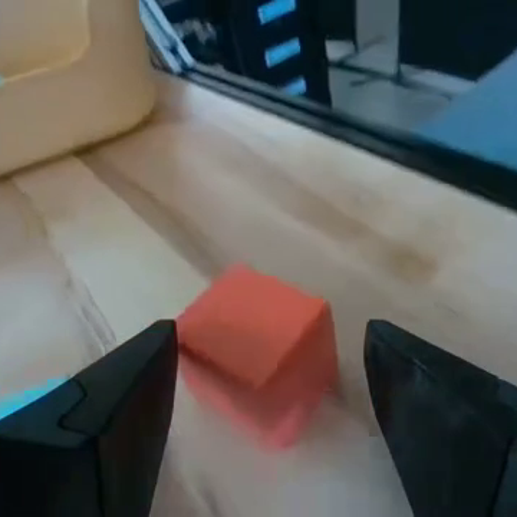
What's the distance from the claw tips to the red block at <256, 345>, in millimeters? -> 8 millimeters
